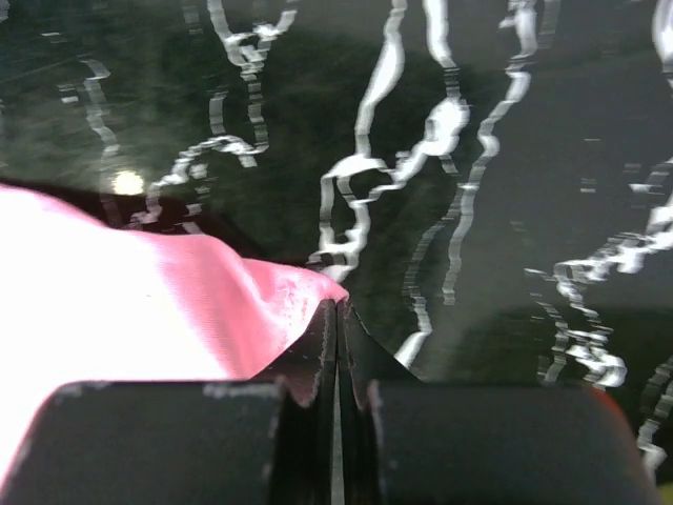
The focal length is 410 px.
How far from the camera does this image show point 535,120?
15.1 cm

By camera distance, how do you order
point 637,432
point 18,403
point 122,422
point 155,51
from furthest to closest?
point 637,432 → point 18,403 → point 155,51 → point 122,422

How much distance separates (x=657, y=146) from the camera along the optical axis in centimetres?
15.9

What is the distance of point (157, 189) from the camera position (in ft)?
0.47

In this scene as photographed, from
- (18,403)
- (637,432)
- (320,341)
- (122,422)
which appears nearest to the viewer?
(122,422)

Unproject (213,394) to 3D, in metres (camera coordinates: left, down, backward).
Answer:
(0.010, 0.011, -0.034)

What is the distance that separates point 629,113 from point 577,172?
0.03 m

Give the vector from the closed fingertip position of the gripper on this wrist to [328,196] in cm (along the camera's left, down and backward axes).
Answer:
(0.3, -4.2, -0.3)

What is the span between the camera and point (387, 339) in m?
0.17

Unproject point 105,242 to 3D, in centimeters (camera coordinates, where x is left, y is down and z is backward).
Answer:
(8.0, -0.5, -13.9)

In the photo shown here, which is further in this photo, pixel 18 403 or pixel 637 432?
pixel 637 432

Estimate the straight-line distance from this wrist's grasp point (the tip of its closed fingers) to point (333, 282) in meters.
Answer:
0.02

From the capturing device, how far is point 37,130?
0.443 ft

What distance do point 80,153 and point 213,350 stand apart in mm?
82

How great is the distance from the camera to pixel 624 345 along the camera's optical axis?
0.19 metres

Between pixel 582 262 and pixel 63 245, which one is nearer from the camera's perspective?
pixel 63 245

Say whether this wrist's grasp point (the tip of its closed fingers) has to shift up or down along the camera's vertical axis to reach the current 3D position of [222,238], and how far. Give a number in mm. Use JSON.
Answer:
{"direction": "up", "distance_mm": 26}

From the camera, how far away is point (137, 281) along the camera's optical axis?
141mm

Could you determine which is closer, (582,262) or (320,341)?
(320,341)

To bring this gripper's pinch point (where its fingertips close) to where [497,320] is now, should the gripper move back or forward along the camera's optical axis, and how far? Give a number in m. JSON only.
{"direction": "forward", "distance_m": 0.026}

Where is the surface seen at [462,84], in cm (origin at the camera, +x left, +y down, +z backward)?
(-4.3, -6.1, -14.4)

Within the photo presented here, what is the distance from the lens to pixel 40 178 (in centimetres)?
14.0

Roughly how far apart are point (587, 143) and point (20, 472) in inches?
7.15

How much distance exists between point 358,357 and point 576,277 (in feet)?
0.41

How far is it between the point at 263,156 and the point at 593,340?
16.4cm

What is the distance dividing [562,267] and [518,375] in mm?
52

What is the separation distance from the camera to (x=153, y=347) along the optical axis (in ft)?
0.49
